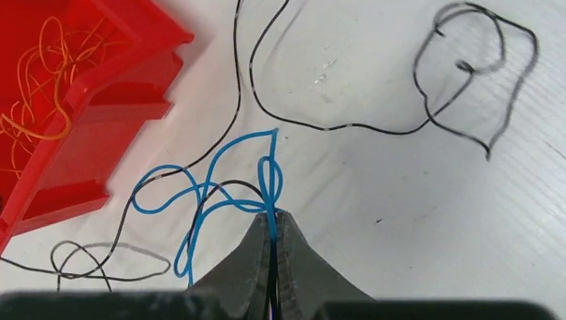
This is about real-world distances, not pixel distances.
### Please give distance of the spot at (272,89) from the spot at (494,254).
Around 15.1 cm.

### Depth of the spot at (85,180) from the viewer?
Around 26.9 cm.

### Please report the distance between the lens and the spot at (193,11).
Around 25.1 cm.

